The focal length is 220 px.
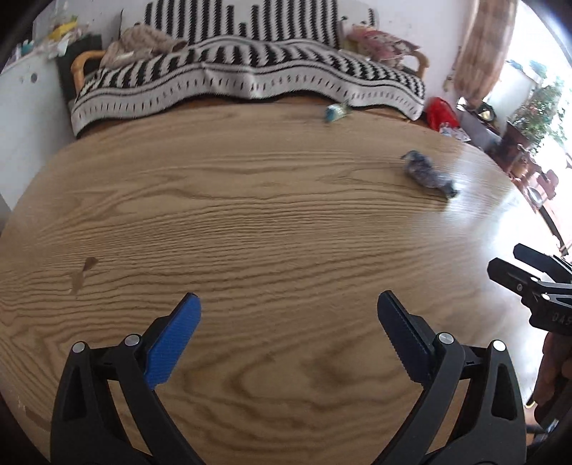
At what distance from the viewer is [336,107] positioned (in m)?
0.314

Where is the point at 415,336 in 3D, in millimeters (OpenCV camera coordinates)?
(51, 41, 69)

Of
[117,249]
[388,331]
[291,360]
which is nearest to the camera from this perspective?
[388,331]

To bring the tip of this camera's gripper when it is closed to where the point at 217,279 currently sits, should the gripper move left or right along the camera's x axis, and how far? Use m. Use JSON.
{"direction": "left", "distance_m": 0.048}

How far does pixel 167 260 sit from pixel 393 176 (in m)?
0.259

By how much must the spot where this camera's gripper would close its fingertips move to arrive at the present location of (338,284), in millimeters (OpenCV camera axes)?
(37, 3, 21)

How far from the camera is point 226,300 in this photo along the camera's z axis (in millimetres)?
137

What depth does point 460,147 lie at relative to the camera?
1.267 ft

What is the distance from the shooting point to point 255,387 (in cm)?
10.5

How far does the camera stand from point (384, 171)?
24.5 cm

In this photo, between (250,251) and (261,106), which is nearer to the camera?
(250,251)

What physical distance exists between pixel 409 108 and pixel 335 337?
1.147 metres

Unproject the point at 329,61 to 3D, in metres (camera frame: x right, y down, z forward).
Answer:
(0.168, -0.670, 0.661)

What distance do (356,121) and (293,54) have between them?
0.586 m

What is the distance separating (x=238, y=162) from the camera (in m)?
0.222

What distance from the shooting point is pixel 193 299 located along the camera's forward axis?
0.104m

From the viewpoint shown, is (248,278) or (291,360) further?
(248,278)

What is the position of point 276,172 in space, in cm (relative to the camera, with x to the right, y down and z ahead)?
(-1.0, -6.0, 21.8)

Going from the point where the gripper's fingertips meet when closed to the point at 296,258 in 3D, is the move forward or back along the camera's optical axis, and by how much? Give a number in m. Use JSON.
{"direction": "forward", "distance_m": 0.031}

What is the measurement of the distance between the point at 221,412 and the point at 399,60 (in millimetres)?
1411

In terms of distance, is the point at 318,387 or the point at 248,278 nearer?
the point at 318,387

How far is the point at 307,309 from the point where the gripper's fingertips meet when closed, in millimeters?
24

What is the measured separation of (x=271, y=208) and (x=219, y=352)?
0.122m

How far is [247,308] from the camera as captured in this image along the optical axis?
13.5 cm

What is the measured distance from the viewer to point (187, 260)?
5.89 inches

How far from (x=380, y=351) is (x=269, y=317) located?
3.16 inches

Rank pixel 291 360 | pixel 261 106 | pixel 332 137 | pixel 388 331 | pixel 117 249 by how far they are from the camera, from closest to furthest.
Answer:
pixel 388 331 → pixel 291 360 → pixel 117 249 → pixel 332 137 → pixel 261 106
